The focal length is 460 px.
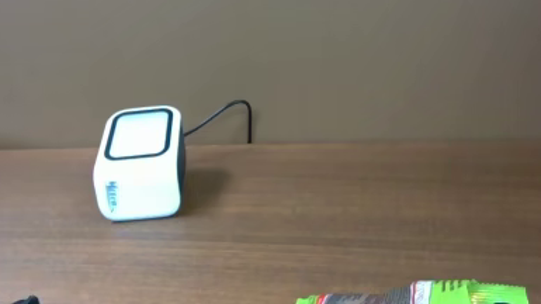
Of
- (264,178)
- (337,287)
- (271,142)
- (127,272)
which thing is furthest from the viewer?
(271,142)

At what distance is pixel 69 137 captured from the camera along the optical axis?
691mm

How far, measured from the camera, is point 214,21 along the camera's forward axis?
1.903 ft

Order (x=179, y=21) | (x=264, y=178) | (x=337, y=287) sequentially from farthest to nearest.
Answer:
(x=179, y=21), (x=264, y=178), (x=337, y=287)

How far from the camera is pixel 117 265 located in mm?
422

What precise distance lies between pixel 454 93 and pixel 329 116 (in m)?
0.161

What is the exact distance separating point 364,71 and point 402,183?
158 millimetres

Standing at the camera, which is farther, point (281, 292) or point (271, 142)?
point (271, 142)

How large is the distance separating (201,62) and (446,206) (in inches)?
13.84

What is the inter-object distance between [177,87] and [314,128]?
196mm

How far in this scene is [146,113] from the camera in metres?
0.537

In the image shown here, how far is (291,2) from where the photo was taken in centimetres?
55.7

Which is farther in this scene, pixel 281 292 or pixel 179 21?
pixel 179 21

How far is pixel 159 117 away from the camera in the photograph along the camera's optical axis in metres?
0.528

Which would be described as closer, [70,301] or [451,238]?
[70,301]

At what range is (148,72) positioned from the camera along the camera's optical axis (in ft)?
2.047

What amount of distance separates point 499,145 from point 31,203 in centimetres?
58.3

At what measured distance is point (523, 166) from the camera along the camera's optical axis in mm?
524

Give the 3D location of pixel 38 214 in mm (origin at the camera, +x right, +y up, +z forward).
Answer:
(-267, -72, 518)

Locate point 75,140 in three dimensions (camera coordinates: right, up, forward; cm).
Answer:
(-29.8, 1.8, 69.1)

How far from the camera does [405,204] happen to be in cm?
47.4

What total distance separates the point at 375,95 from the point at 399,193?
0.157 meters

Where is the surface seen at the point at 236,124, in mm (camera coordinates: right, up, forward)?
(-48, 38, 642)
